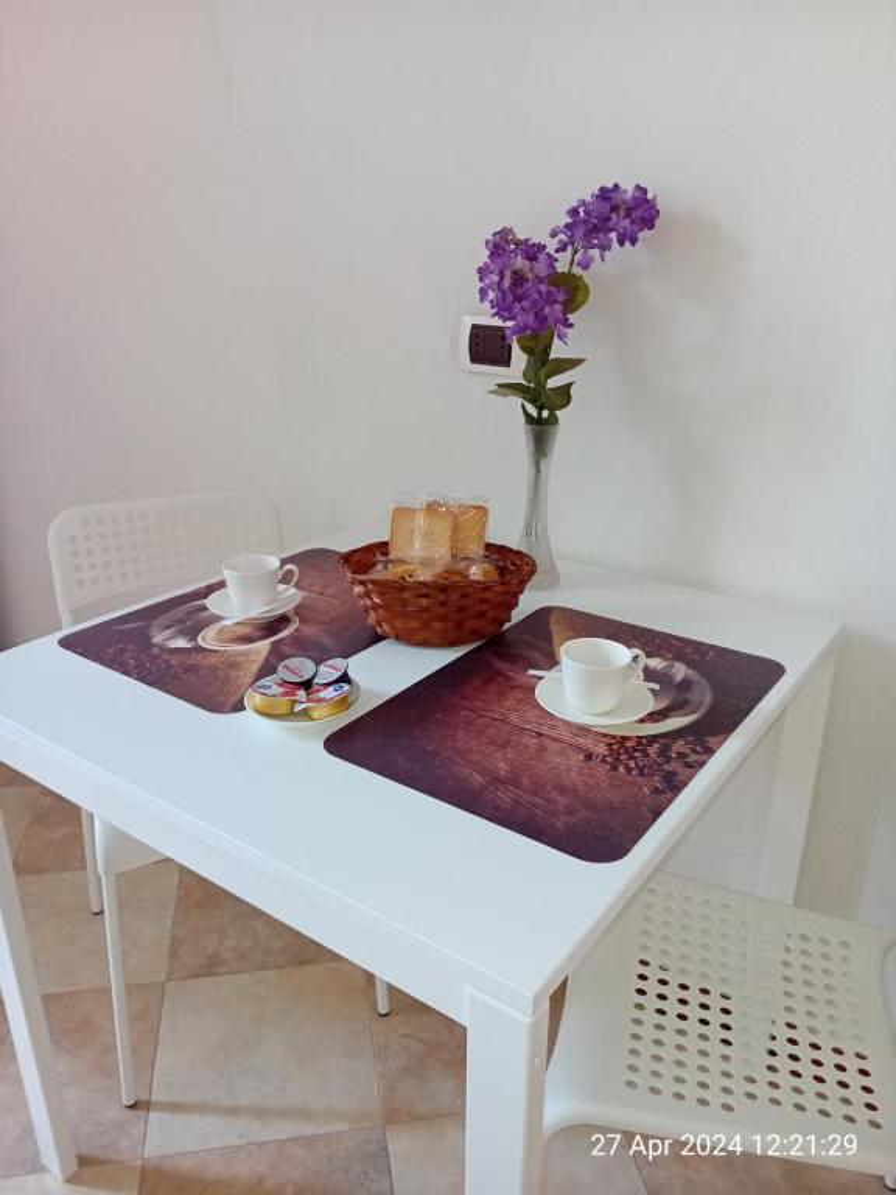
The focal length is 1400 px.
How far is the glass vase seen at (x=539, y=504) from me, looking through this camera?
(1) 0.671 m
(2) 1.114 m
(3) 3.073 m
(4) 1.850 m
4

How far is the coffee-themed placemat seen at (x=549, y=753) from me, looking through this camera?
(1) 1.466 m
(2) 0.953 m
1

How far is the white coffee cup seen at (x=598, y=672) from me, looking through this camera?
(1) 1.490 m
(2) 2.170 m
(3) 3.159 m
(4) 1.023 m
1

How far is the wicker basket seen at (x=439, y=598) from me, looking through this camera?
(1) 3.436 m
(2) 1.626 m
2

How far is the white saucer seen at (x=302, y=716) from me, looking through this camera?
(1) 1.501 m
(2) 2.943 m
1

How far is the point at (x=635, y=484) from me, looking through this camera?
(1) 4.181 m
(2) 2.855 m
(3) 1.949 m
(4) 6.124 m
3

